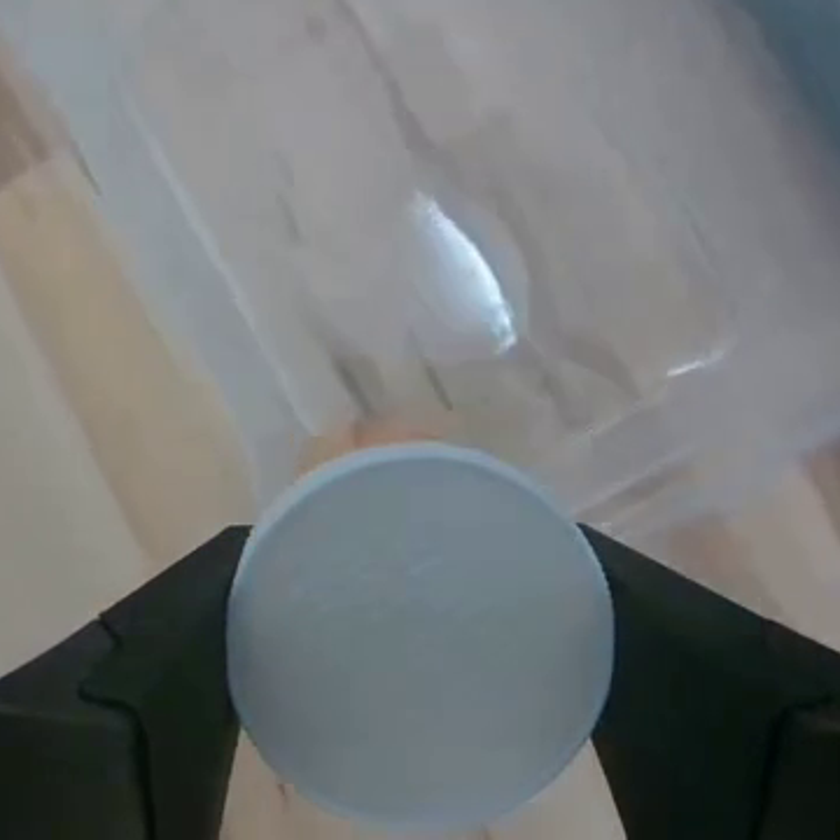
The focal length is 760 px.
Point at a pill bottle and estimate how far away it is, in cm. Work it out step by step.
Location: (418, 635)
Endpoints: (243, 548), (593, 723)
Size in the image = √((593 - 243)² + (723 - 548)²) = 391 px
Physical size ≈ 4.5 cm
Depth = focal length · physical size / size in the image = 760 · 4.5 / 391 = 8.7 cm
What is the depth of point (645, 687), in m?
0.08
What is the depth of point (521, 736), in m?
0.09
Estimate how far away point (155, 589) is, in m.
0.08
